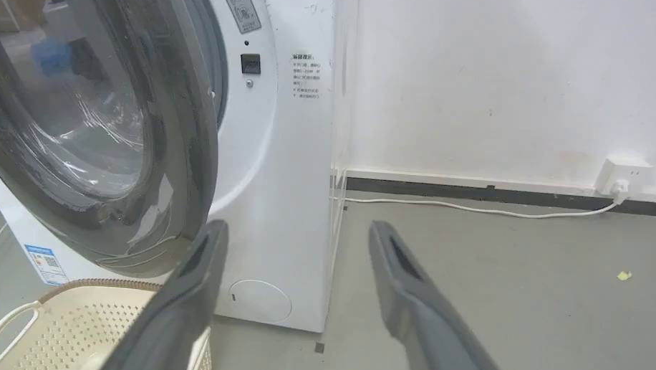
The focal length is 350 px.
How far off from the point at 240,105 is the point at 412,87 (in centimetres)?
59.7

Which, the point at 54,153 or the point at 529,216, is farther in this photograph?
the point at 529,216

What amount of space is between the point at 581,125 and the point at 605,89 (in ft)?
0.30

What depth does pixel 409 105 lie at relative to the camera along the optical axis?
94.3cm

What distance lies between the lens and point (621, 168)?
0.94m

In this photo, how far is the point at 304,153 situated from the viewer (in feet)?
1.43

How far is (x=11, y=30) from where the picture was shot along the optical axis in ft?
1.35

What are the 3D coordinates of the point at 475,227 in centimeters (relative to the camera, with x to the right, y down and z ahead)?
(38.3, 11.3, 95.2)

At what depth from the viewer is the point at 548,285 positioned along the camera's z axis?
0.79 m

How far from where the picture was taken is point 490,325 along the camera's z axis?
2.268 ft

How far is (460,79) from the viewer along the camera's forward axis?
0.90m

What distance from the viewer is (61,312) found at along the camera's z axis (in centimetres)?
51.9

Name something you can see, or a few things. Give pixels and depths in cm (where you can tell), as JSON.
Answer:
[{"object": "cream perforated basket", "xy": [104, 329], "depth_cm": 56.9}, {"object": "white wall", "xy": [512, 63], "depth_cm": 87.0}, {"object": "white cable", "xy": [477, 210]}, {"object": "washing machine door", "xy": [175, 100]}]

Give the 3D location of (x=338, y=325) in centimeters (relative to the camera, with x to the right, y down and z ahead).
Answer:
(1.9, 27.6, 67.2)

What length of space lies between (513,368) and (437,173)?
0.54 meters

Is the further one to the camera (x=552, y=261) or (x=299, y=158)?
(x=552, y=261)

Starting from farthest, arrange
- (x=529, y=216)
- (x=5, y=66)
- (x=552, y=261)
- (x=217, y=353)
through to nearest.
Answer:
1. (x=529, y=216)
2. (x=552, y=261)
3. (x=217, y=353)
4. (x=5, y=66)

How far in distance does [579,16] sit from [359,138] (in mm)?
543
